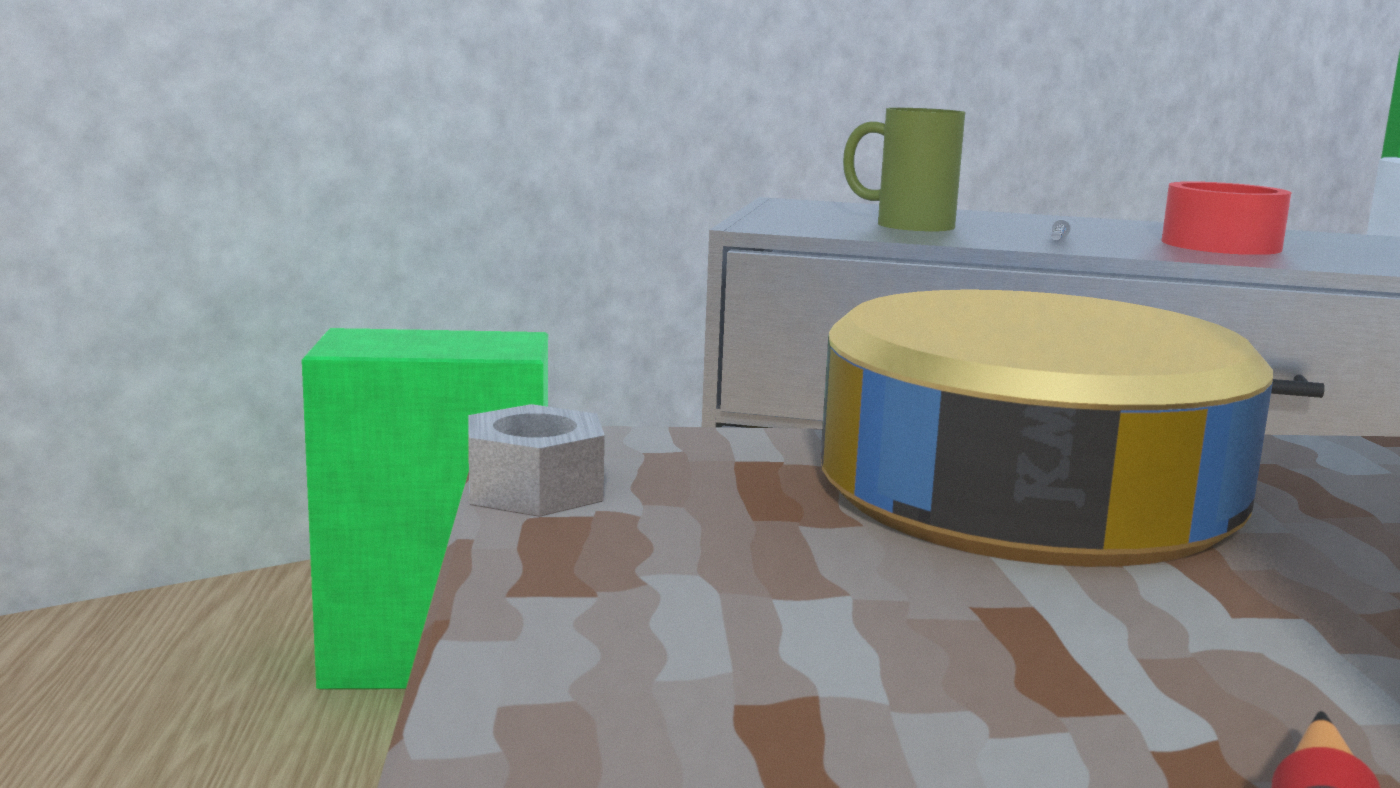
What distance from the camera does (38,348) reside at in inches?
78.91

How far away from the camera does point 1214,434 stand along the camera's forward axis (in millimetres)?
227

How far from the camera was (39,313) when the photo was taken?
199.3 cm

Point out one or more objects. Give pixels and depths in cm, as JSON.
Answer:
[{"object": "can", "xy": [1044, 425], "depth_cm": 22.2}]

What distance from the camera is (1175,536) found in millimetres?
229

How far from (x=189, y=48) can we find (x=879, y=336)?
6.631 feet

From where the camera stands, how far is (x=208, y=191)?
2.084m

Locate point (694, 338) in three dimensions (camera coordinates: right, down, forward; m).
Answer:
(-0.011, -0.113, 2.668)

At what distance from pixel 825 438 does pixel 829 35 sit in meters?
2.529

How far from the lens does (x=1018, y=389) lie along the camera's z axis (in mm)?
223

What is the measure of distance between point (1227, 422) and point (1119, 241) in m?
0.924

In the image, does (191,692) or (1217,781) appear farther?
(191,692)

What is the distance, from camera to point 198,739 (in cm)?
173.6

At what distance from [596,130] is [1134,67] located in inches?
58.65

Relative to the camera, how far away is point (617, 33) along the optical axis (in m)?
2.409

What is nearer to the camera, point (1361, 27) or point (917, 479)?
point (917, 479)

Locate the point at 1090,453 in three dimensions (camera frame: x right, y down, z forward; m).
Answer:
(0.066, 0.010, 0.222)

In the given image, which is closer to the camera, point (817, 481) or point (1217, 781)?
point (1217, 781)
